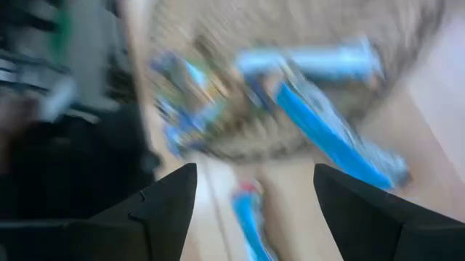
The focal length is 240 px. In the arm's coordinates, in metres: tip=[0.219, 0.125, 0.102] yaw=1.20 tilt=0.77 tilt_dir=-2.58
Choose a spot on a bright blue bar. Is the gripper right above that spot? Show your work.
Bright blue bar: pixel (327, 130)
Spot straight below the gripper: (328, 160)
Error right in the picture ≈ 0.002 m
Error up in the picture ≈ 0.024 m
Picture right, in the arm's axes = (cos(yaw), sin(yaw)) = (cos(1.20), sin(1.20)) = (0.362, 0.932)
Picture up, in the arm's axes = (-sin(yaw), cos(yaw)) = (-0.932, 0.362)
Move = error right · picture right + error up · picture up = 0.002 · (0.362, 0.932) + 0.024 · (-0.932, 0.362) = (-0.022, 0.011) m
Goal = tip + move = (0.219, 0.125) + (-0.022, 0.011) = (0.197, 0.136) m
Distance to move = √((-0.022)² + 0.011²) = 0.025 m
Lined up (within 0.02 m)? 0.025 ≥ 0.02, so no
